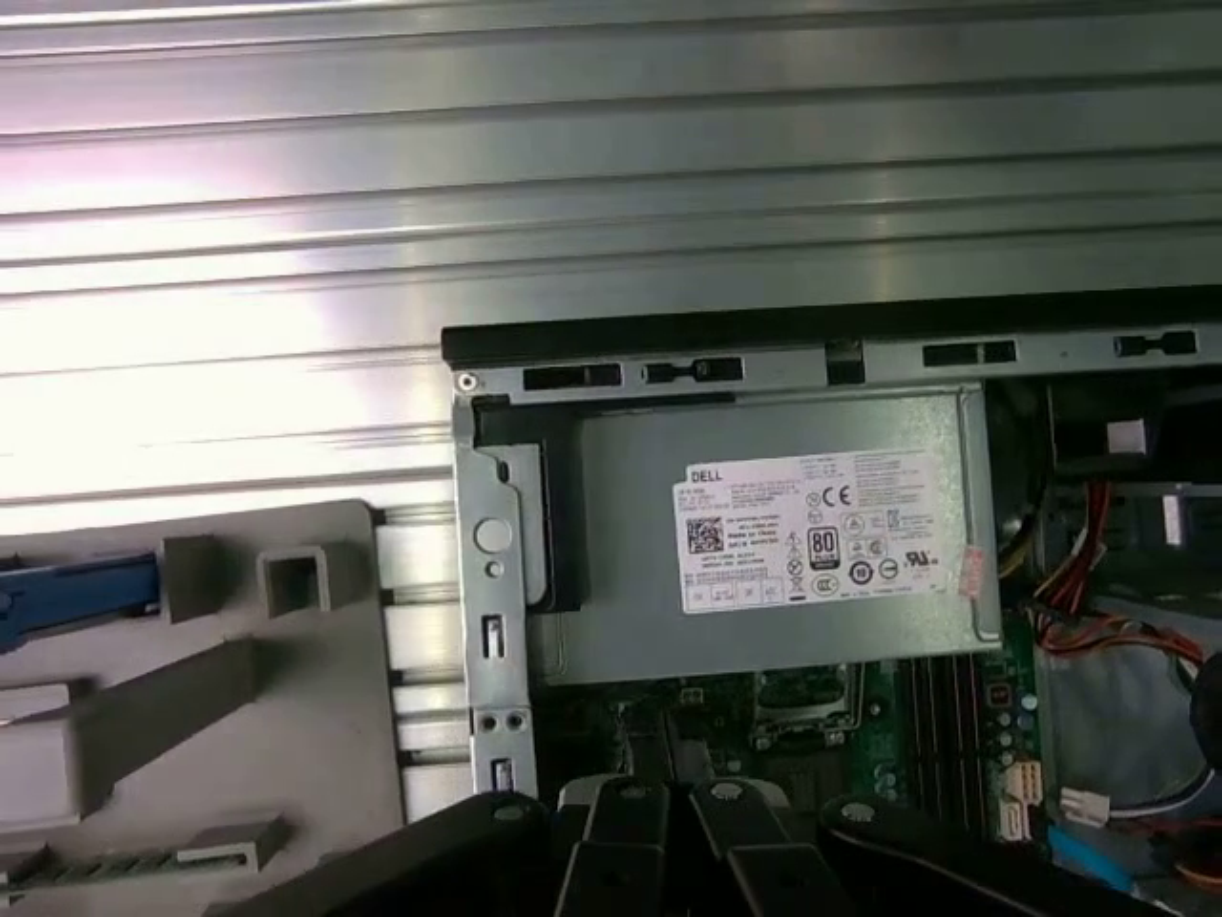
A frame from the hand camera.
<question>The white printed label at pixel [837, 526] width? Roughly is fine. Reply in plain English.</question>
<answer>The real-world width of the white printed label at pixel [837, 526] is close to 4 cm.</answer>
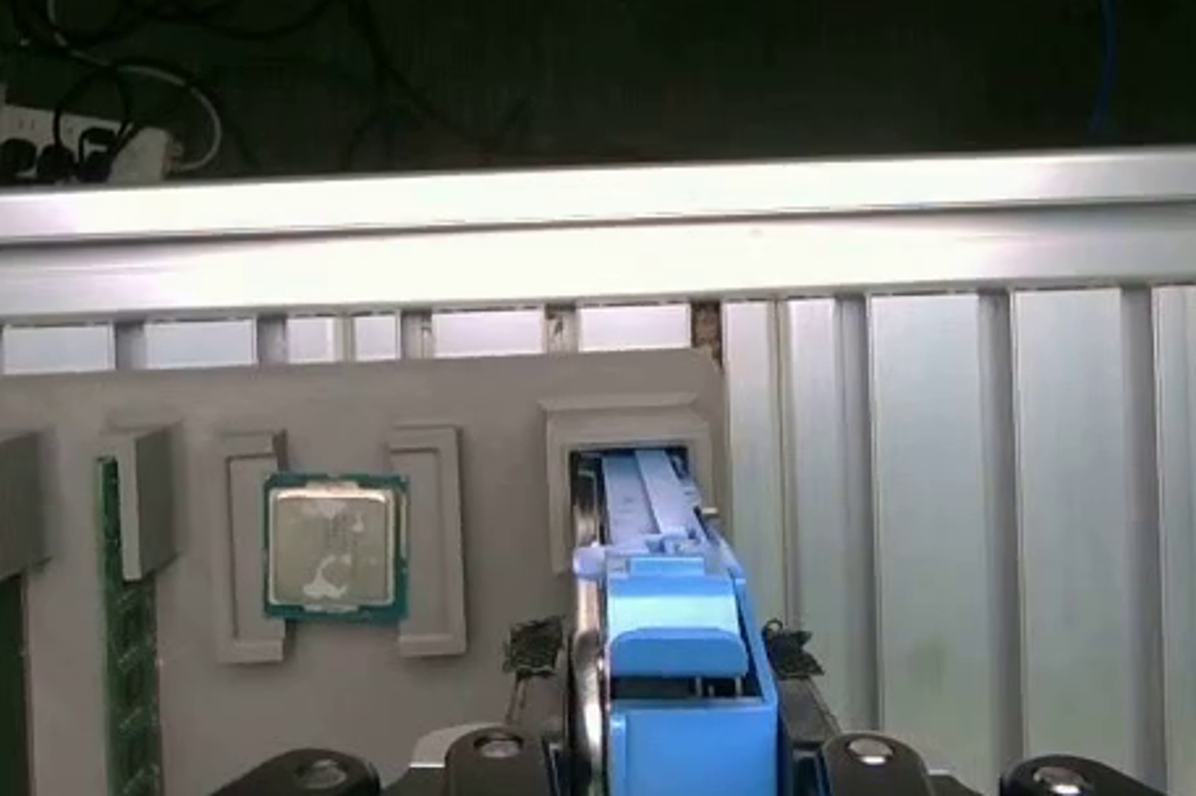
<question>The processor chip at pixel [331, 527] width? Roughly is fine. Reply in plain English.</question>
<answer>The real-world width of the processor chip at pixel [331, 527] is close to 3 cm.</answer>
